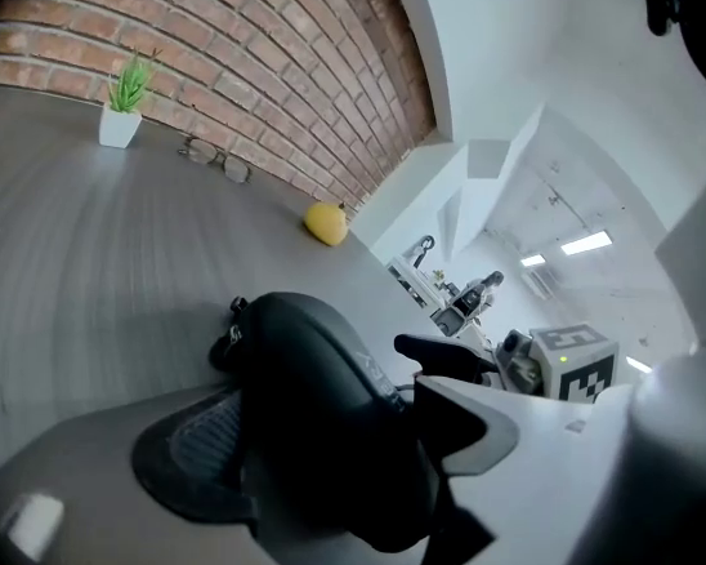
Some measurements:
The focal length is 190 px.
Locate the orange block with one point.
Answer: No orange block in view, so I can't say.
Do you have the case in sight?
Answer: Yes.
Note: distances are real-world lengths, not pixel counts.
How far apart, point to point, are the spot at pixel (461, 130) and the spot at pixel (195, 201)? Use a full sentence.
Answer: The spot at pixel (461, 130) and the spot at pixel (195, 201) sit about 114.4cm from each other.
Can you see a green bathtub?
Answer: No.
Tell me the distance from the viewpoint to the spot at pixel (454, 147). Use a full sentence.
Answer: In this image, the depth of the spot at pixel (454, 147) is roughly 80.3cm.
